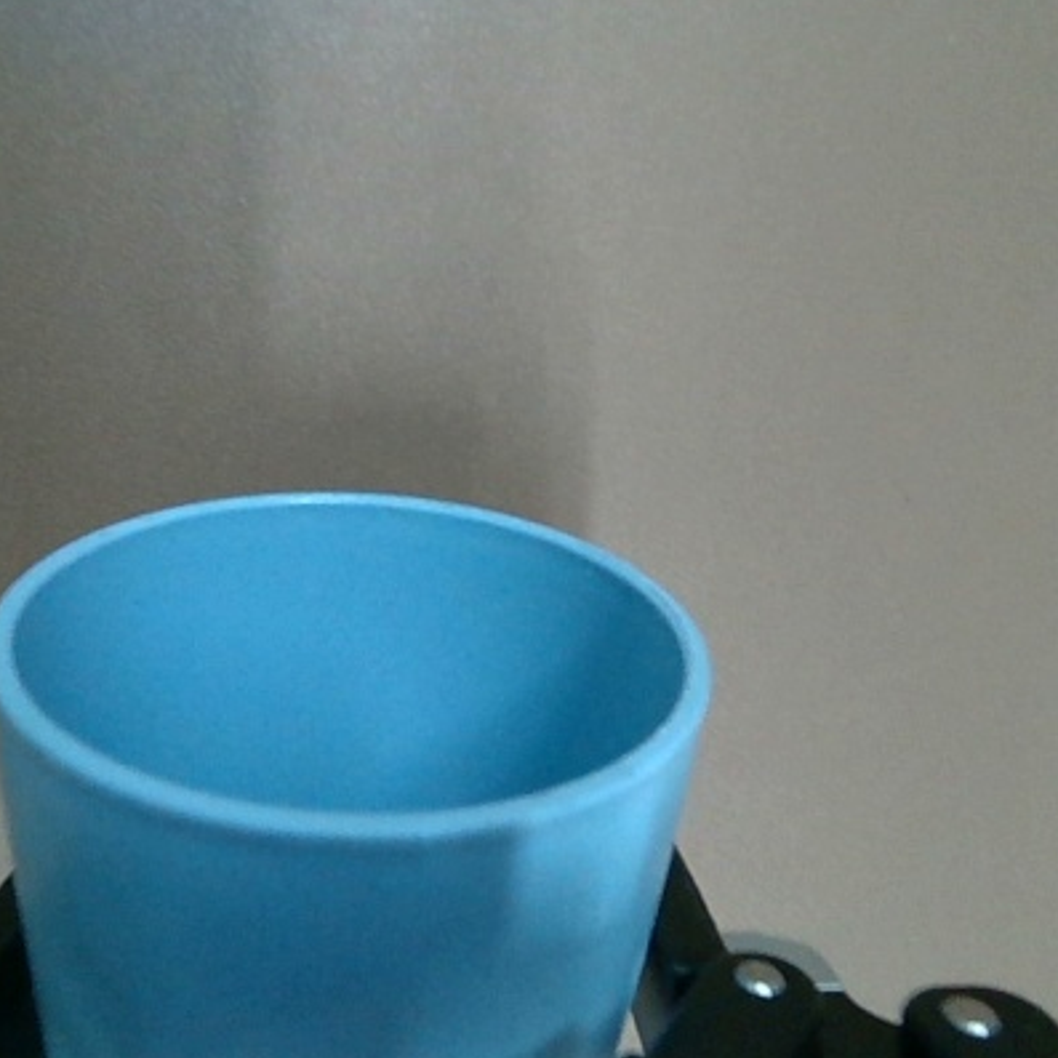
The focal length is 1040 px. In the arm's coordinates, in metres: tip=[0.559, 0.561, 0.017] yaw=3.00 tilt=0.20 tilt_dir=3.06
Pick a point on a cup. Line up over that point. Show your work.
Cup: at (339, 827)
Where the gripper would land: (343, 815)
Error right in the picture ≈ -0.011 m
Error up in the picture ≈ 0.038 m
Picture right, in the arm's axes = (cos(yaw), sin(yaw)) = (cos(3.00), sin(3.00)) = (-0.990, 0.141)
Picture up, in the arm's axes = (-sin(yaw), cos(yaw)) = (-0.141, -0.990)
Move = error right × picture right + error up × picture up = -0.011 × (-0.990, 0.141) + 0.038 × (-0.141, -0.990) = (0.006, -0.039) m
Goal = tip + move = (0.559, 0.561) + (0.006, -0.039) = (0.565, 0.522) m
Distance to move = √(0.006² + (-0.039)²) = 0.039 m
Lined up to begin with (within 0.02 m)? 0.039 ≥ 0.02, so no
